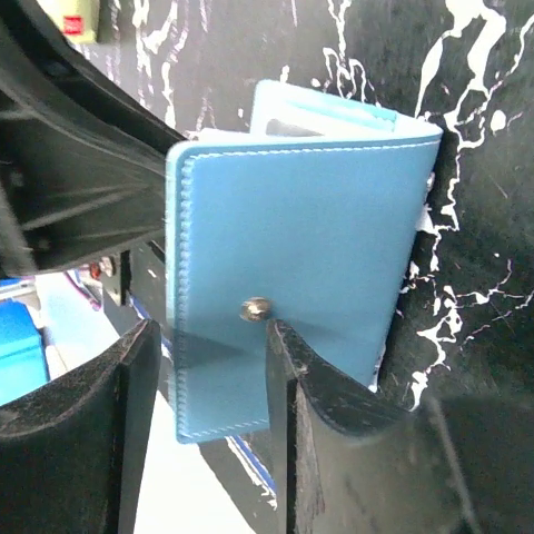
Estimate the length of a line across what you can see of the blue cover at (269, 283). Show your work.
True size ≈ 12.7 cm
Opposite edges: (231, 434), (318, 92)
Size in the image = √((318 − 231)² + (434 − 92)²) = 353 px
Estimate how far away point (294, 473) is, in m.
0.086
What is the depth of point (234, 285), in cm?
14.2
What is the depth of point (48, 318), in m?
0.748
